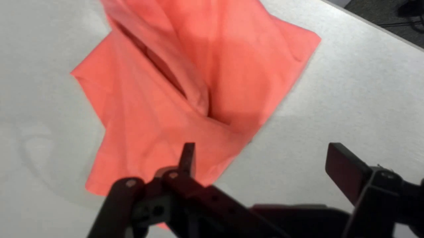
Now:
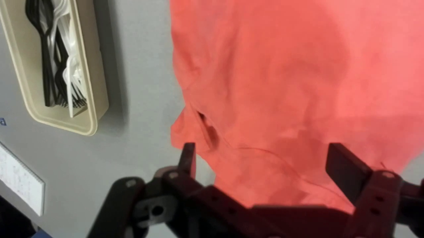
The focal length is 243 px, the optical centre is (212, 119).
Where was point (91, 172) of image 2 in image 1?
out of view
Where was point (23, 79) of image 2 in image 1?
out of view
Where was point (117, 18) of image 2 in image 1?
out of view
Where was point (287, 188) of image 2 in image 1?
hidden
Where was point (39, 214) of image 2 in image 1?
out of view
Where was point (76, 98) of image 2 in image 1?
out of view
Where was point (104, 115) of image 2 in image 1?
out of view
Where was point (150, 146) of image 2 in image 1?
[23, 153]
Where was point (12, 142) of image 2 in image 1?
out of view
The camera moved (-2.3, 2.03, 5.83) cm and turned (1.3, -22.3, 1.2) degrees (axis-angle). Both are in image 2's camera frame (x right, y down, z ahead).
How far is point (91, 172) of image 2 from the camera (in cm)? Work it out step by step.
Match in image 1: out of view, so can't triangulate
Depth by eye ~ 46.0 cm
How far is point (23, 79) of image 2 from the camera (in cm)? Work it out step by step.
Match in image 1: out of view, so can't triangulate
Depth by eye ~ 37.1 cm
